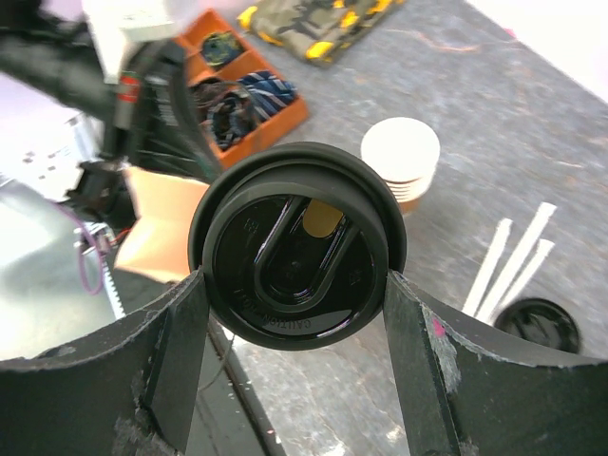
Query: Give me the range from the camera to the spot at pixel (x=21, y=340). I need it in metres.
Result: 0.651 m
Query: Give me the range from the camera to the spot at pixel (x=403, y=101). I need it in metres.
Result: 0.664 m
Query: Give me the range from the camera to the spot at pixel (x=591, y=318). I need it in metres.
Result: 0.486 m
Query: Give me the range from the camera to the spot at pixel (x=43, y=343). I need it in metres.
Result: 0.640 m
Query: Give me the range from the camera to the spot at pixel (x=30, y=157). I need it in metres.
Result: 0.512 m
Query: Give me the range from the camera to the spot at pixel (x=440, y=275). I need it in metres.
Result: 0.546 m
